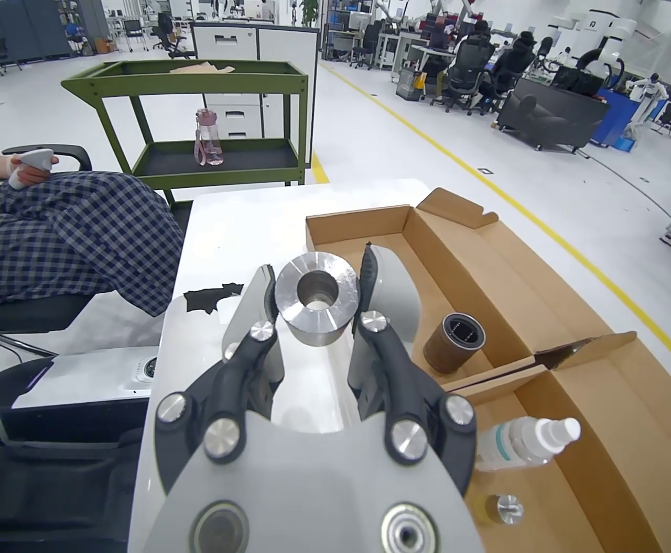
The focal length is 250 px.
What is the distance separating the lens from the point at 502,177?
88.50 inches

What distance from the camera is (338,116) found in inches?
119.71

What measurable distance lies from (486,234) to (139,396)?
83.2 cm

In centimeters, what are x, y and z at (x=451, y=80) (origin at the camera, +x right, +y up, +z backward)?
(179.6, 269.7, -347.8)

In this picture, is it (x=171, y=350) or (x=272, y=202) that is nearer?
(x=171, y=350)

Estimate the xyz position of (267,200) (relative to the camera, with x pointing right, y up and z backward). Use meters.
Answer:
(-0.147, 0.154, -0.596)

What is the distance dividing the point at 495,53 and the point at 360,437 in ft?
16.834

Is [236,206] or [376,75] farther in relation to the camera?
[376,75]

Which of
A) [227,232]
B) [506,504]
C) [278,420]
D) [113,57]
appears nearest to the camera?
[506,504]

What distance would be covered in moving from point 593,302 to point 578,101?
2.796 metres

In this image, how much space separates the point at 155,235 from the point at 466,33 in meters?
4.694

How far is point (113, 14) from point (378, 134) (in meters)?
6.217

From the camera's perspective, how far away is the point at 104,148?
2098 millimetres

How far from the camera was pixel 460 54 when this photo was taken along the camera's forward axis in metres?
3.191

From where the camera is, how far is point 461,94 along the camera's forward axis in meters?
3.611

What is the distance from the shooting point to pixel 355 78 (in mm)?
4768

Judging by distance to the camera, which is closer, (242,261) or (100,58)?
(242,261)

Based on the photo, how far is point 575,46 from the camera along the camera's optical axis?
8.310 ft

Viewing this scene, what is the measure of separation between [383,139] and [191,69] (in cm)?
219.5

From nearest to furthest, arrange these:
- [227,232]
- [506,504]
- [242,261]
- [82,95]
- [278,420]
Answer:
[506,504], [278,420], [242,261], [227,232], [82,95]

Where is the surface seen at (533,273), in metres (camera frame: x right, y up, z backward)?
(0.411, -0.016, -0.481)

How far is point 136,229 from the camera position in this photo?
1.819 ft

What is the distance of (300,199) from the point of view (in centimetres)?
60.8
